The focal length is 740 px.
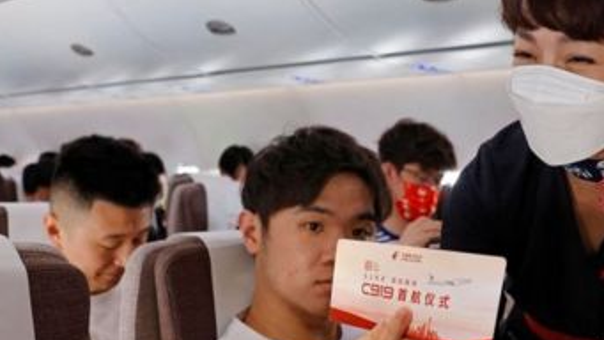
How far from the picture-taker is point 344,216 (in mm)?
1984

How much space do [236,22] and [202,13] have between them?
273mm

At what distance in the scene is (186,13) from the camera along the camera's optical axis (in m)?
6.05

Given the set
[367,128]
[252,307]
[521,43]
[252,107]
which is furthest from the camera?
[252,107]

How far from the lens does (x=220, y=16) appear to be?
5.89 metres

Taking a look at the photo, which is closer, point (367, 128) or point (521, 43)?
point (521, 43)

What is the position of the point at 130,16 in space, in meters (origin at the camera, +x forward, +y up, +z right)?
(6.54, 1.31, -1.47)

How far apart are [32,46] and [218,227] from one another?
3.12 meters

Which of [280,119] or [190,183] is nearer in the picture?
[190,183]

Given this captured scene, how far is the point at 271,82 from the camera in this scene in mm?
7649

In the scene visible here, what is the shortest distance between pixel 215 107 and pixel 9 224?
652 centimetres

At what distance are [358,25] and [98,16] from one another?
8.88ft

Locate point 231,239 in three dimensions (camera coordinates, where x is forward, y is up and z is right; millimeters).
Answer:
(2293, -216, -216)

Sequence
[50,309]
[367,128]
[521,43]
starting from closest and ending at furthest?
[521,43] < [50,309] < [367,128]

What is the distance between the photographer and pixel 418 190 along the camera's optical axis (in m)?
3.83

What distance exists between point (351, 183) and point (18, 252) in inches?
33.3

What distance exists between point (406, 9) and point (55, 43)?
4.47 meters

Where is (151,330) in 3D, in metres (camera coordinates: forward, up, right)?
(2.08, -0.45, -0.42)

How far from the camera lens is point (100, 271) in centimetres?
281

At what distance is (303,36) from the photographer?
18.9ft

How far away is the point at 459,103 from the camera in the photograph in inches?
281

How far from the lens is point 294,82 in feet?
24.9
